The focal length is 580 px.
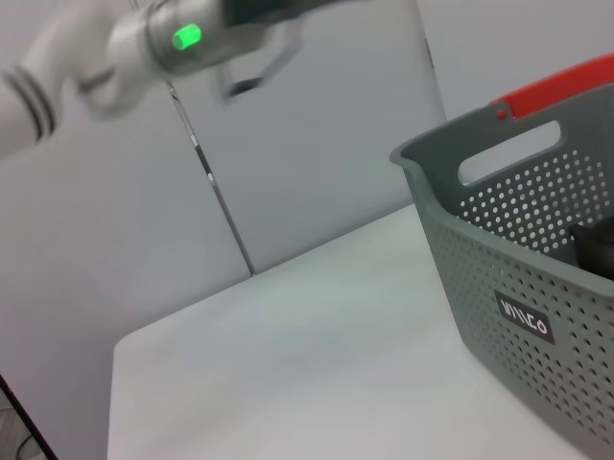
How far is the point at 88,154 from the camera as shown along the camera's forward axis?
0.777 metres

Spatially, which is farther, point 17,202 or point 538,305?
point 17,202

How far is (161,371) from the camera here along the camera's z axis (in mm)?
702

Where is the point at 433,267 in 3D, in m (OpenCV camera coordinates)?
(0.143, 0.043, 0.693)

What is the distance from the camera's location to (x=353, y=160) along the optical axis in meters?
0.878

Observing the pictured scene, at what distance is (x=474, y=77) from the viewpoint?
0.799 meters

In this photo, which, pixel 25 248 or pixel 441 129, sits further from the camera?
pixel 25 248

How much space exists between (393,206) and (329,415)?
46.4cm

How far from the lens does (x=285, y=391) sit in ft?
1.881

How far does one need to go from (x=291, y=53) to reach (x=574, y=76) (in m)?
0.393

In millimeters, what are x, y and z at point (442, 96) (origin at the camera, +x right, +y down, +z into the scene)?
(195, -205, 881)

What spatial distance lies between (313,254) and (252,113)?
0.222 meters

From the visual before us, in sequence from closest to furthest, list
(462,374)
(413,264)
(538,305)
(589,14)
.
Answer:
(538,305) < (462,374) < (589,14) < (413,264)

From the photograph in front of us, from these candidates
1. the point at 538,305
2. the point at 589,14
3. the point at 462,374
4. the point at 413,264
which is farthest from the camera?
the point at 413,264

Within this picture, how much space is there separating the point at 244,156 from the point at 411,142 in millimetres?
379

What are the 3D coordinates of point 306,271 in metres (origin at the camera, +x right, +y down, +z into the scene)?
(-0.010, 0.056, 0.812)

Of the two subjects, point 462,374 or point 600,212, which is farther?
point 600,212

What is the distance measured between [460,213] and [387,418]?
0.198m

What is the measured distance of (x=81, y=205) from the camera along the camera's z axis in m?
0.796

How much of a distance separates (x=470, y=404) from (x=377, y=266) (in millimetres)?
300

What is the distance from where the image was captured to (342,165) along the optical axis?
0.875m

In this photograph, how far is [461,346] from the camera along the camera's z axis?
0.538m

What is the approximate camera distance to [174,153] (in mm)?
805
